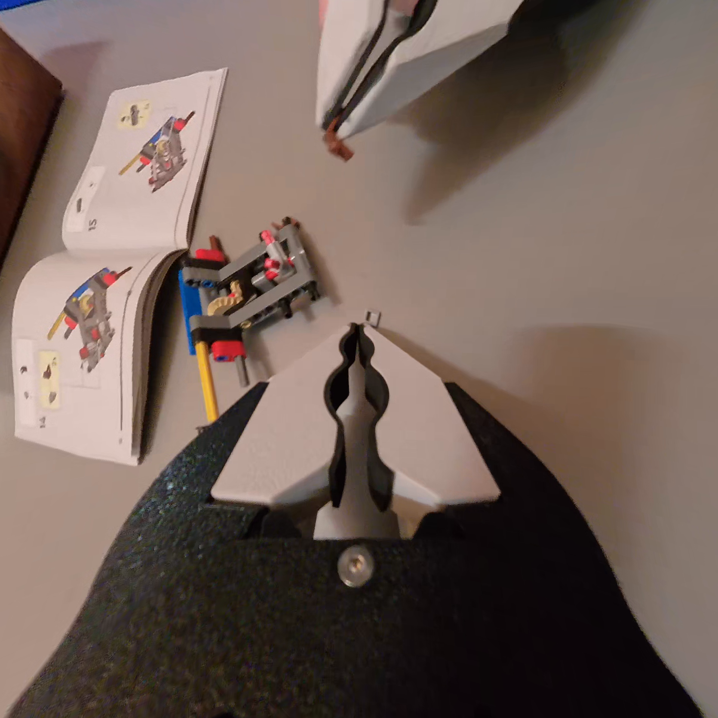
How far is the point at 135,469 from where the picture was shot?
0.17m

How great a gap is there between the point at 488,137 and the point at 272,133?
130mm

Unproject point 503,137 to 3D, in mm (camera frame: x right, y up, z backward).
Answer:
(74, 114, -155)

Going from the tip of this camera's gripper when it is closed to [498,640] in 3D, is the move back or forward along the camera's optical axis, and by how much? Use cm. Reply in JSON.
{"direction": "back", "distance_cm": 11.0}

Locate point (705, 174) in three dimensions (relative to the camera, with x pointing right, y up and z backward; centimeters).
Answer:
(14.9, 8.0, -13.0)

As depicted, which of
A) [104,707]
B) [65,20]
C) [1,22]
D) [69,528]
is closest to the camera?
[104,707]

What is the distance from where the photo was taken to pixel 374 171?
16.9 cm

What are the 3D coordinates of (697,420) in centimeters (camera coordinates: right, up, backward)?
(13.0, -2.3, -11.5)

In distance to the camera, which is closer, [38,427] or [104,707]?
[104,707]

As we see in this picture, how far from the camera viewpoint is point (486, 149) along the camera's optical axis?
0.511 feet

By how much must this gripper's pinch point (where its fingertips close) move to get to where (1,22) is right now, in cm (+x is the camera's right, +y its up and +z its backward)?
(-35.4, 31.9, -14.6)

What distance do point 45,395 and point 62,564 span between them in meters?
0.10

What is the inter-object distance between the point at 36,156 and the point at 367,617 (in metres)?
0.38

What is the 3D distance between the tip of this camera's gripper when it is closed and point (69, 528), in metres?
0.20

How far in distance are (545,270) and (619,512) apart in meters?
0.10

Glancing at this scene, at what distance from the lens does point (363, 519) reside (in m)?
0.14

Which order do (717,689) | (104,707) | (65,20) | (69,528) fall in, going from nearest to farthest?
(104,707) < (717,689) < (69,528) < (65,20)

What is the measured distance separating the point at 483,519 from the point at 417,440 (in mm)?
23

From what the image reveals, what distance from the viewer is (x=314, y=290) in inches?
5.68

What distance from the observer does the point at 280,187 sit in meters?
0.18

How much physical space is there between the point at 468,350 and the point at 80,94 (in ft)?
1.20

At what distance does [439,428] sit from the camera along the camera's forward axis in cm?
8.1

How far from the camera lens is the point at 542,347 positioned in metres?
0.13

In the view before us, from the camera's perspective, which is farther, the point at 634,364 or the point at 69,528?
the point at 69,528

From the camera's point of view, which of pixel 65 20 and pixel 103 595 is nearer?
pixel 103 595

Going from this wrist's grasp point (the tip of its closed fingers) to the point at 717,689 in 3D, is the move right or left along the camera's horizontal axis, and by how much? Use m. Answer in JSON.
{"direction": "right", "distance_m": 0.120}

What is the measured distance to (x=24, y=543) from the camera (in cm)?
17.8
